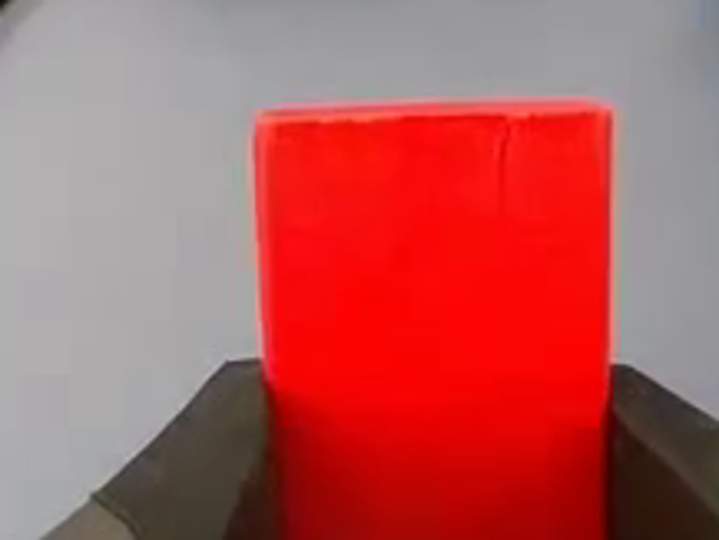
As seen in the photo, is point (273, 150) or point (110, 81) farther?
point (110, 81)

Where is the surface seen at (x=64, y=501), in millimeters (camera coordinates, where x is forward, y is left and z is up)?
(308, 85, -66)

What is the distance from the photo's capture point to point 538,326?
0.304 feet

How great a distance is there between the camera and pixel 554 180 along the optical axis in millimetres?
90

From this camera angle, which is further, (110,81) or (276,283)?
(110,81)

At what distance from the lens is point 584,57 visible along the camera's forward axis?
351 millimetres

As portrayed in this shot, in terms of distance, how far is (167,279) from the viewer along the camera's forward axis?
1.143 ft

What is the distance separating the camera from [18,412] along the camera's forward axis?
33.5cm

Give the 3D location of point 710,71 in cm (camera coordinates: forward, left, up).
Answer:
(33.1, -10.8, 6.1)

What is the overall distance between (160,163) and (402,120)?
0.994ft

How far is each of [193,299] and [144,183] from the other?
0.202ft

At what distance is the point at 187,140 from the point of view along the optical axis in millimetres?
387

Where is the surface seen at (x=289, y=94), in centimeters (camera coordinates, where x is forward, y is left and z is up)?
(38.4, 2.5, 6.3)

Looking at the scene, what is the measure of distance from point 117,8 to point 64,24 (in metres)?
0.025

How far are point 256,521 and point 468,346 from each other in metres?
0.024

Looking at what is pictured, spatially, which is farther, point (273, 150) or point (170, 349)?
point (170, 349)

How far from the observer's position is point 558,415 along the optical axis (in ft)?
0.308

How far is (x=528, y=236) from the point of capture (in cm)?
9.1

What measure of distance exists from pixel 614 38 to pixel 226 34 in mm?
152

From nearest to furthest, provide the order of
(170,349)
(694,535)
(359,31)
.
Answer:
(694,535), (170,349), (359,31)

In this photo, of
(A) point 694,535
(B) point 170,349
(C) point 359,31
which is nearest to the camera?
(A) point 694,535

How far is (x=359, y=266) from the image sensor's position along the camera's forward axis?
9.3cm

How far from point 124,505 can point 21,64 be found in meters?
0.407
